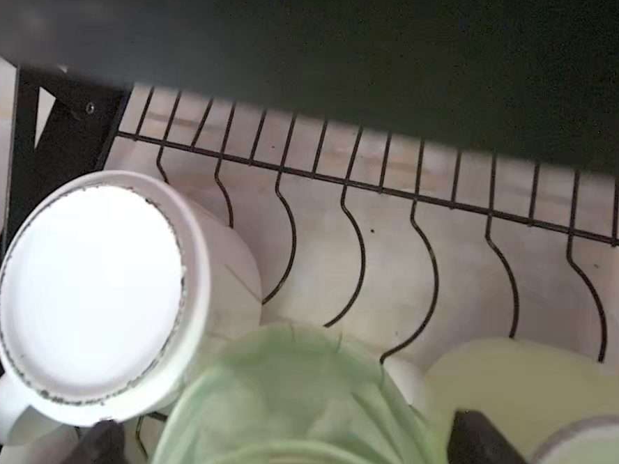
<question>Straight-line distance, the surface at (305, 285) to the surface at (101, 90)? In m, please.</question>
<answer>about 0.144 m</answer>
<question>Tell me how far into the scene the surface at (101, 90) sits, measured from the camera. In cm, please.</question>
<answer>about 23.8 cm</answer>
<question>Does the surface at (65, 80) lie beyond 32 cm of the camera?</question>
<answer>no</answer>
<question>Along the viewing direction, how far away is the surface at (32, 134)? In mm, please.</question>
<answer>about 197 mm</answer>
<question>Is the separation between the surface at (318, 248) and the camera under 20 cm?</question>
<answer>no</answer>
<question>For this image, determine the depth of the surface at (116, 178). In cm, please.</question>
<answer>about 16.9 cm</answer>
